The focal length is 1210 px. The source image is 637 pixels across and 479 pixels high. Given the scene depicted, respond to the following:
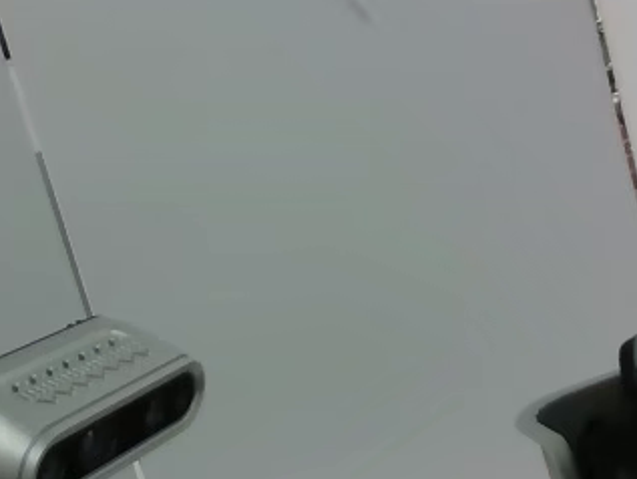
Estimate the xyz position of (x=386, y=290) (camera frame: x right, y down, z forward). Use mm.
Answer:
(47, 35, 838)

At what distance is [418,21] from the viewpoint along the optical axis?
83.8cm

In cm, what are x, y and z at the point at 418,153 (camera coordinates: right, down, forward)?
(6.8, -5.8, 84.1)

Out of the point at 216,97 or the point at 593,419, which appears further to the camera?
the point at 216,97

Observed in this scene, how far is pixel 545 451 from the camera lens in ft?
1.713

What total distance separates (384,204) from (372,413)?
0.144 meters

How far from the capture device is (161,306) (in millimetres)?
803

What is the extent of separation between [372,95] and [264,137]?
0.260 feet

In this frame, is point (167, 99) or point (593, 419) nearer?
point (593, 419)

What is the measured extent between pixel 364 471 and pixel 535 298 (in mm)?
169

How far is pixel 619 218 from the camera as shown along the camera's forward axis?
872mm

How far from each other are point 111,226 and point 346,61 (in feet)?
0.629

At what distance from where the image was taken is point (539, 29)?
0.855m

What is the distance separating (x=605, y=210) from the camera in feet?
2.853

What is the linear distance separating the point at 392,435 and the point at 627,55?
300 millimetres

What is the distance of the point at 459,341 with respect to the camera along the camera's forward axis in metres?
0.850

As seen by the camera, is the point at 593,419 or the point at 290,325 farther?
the point at 290,325

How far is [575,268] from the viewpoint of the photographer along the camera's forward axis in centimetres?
86.6

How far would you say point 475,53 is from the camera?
847 mm

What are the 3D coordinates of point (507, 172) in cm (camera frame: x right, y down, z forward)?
(12.9, -4.5, 85.4)
